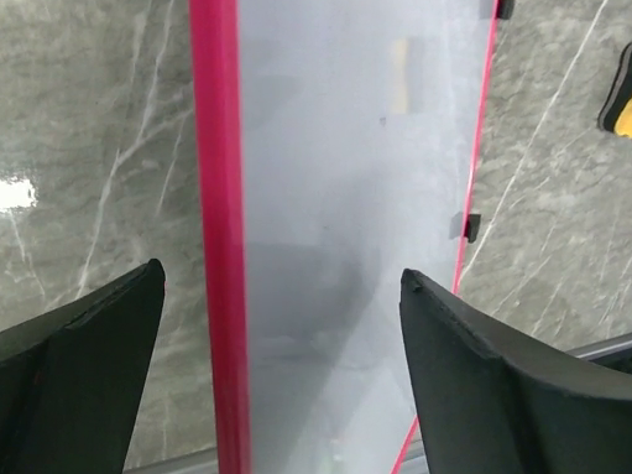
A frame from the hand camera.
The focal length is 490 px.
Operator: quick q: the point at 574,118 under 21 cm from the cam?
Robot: no
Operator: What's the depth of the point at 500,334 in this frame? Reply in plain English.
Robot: From where the picture was taken, the point at 500,334 is about 9.6 cm away.
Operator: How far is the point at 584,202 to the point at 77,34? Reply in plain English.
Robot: From the point at 584,202 to the point at 77,34 it is 42.2 cm.
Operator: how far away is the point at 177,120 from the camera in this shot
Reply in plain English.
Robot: In this image, the depth of the point at 177,120 is roughly 26.2 cm.
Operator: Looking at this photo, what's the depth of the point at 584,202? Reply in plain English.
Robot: In this image, the depth of the point at 584,202 is roughly 44.0 cm.
